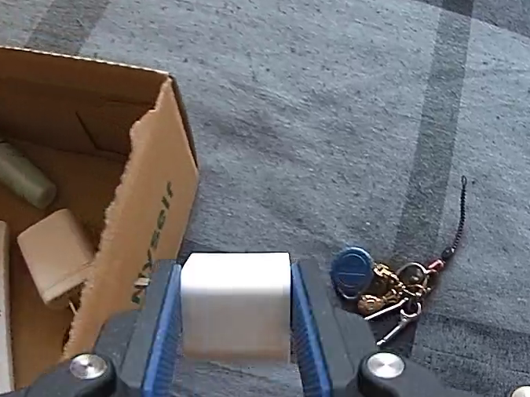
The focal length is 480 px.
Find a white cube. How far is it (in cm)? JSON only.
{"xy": [235, 305], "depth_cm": 11.8}
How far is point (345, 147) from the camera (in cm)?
32.7
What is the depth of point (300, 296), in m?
0.10
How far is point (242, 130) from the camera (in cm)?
33.6
